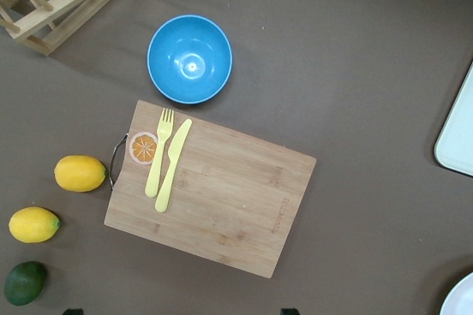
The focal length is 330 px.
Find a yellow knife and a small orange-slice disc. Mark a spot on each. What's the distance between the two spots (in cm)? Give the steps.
Yellow knife: pixel (171, 164), depth ≈ 59.0 cm
Small orange-slice disc: pixel (143, 148), depth ≈ 58.7 cm
Offset across the image ≈ 5.7 cm
Depth offset = 59.0 - 58.7 = 0.3 cm
Distance = √(offset across the image² + depth offset²) = √(5.7² + 0.3²) = 5.7 cm
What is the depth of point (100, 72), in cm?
58.3
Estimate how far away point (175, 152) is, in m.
0.586
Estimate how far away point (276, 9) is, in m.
0.554
